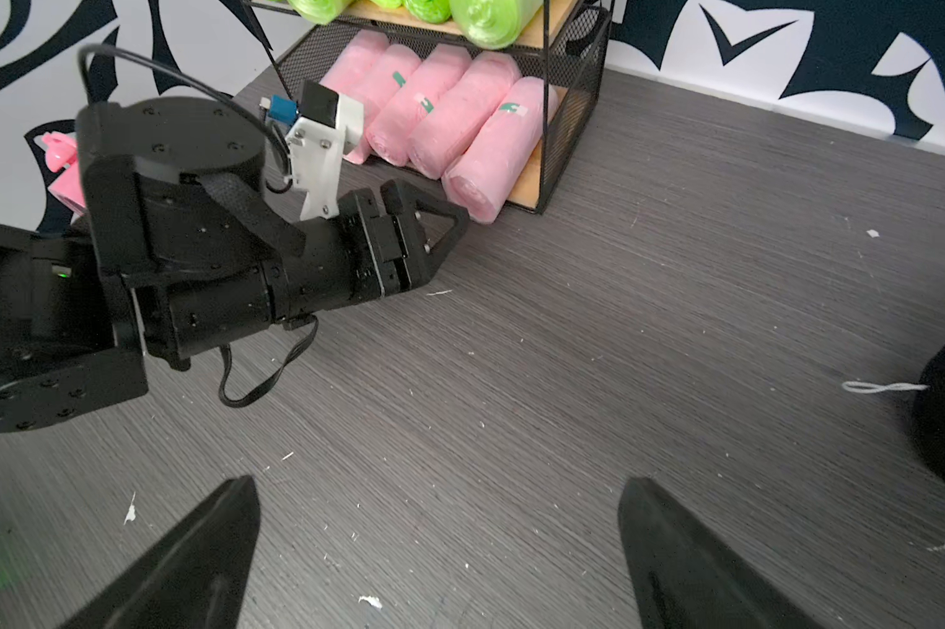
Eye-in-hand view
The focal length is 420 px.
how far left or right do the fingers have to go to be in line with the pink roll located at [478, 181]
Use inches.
right: 1.0 inches

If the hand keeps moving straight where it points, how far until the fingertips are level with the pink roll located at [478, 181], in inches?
around 11.7 inches

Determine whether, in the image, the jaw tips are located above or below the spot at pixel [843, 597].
above

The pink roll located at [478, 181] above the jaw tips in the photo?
yes

